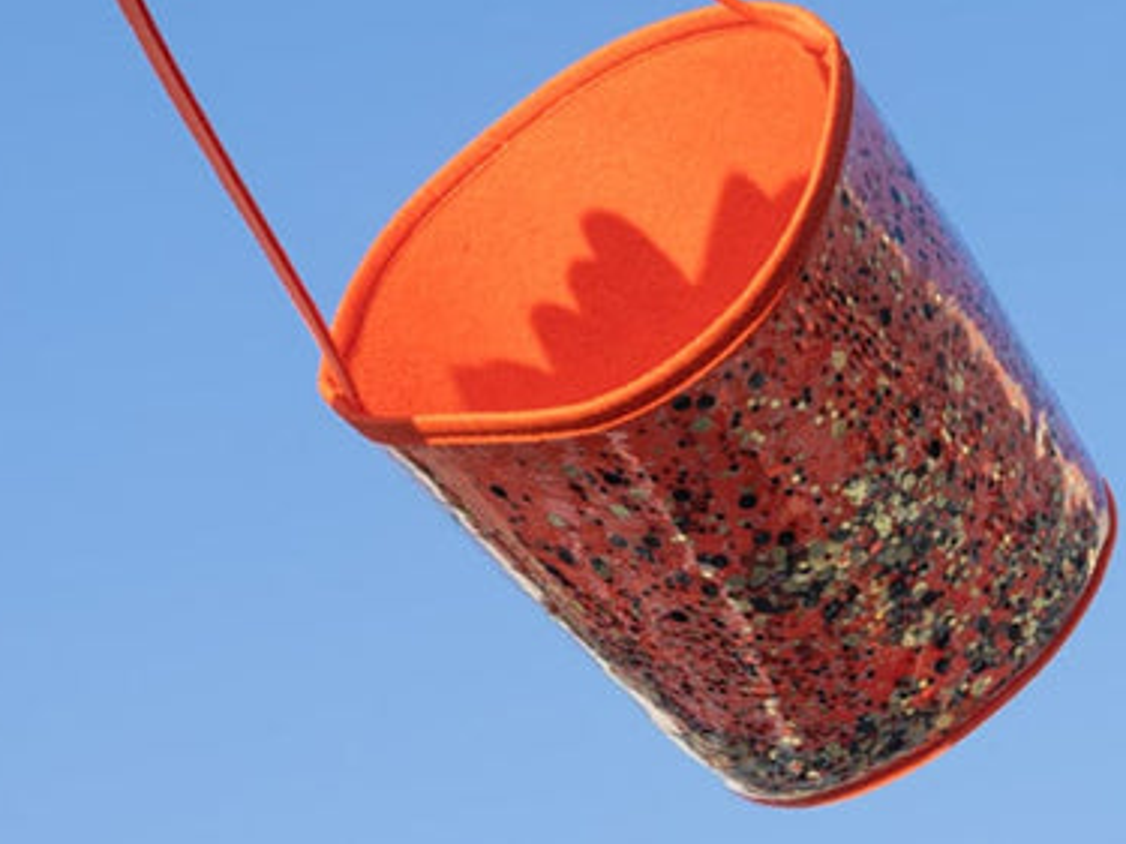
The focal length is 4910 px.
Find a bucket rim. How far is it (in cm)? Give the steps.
Pixel: (680, 358)
Edge pixels: (361, 431), (848, 58)
Apparent size = √((848 - 361)² + (431 - 58)²) = 613 px
Real size ≈ 19.1 cm
Distance from the camera = focal length · real size / apparent size = 4910 · 19.1 / 613 = 153.0 cm
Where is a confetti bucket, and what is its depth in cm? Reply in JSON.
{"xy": [713, 388], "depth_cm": 151.7}
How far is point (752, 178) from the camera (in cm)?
187.0
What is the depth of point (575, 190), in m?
1.863
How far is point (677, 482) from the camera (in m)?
1.530
